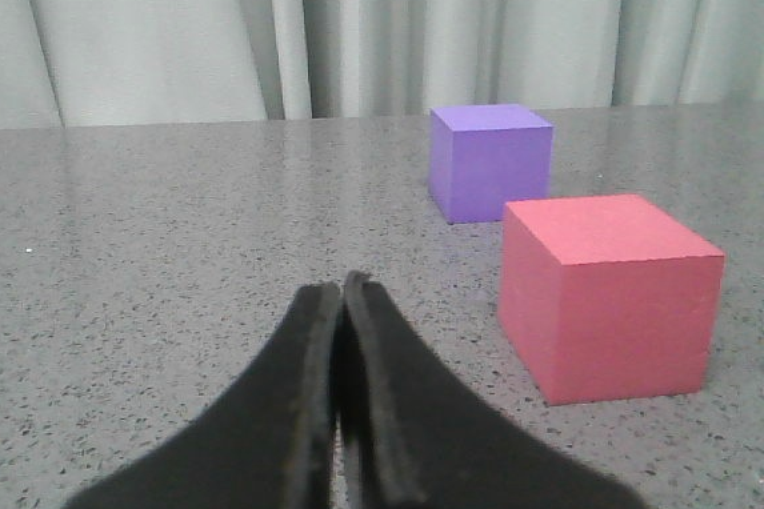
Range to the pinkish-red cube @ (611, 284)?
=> The depth is 23.1 cm.
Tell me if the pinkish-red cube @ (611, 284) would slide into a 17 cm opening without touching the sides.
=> Yep
